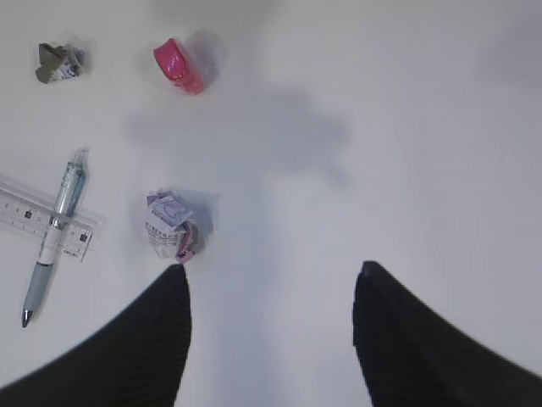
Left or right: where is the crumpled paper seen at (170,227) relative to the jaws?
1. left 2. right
1
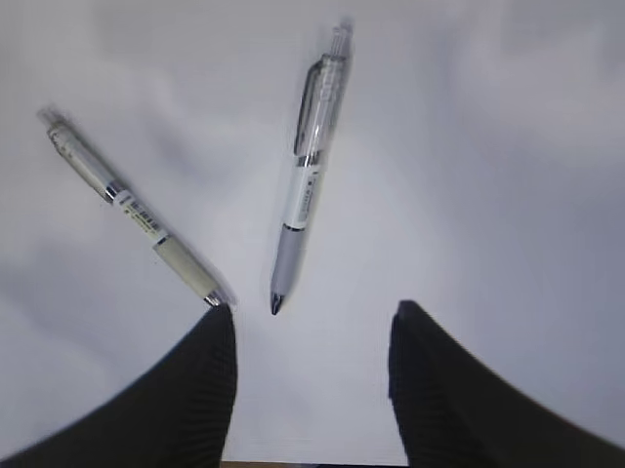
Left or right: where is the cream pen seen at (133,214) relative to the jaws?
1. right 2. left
2
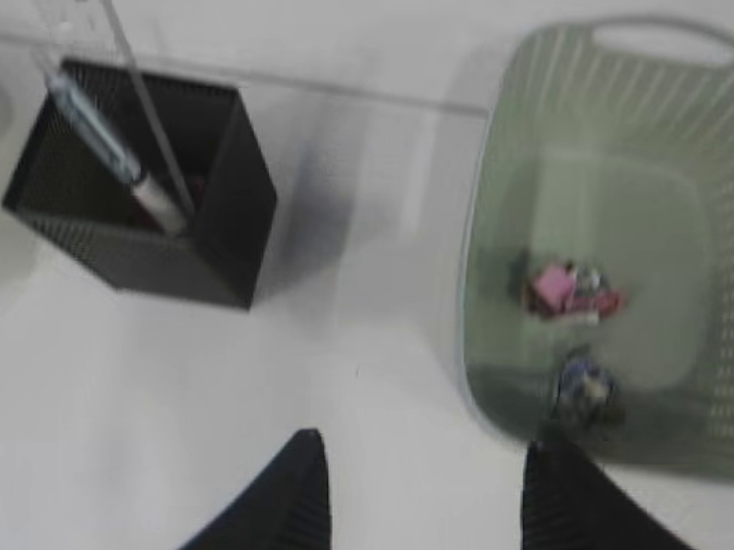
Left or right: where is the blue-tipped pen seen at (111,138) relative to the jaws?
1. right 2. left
2
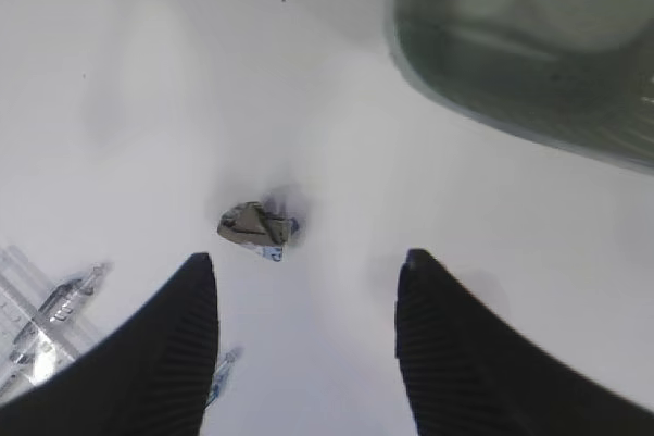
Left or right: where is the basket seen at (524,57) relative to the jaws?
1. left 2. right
2
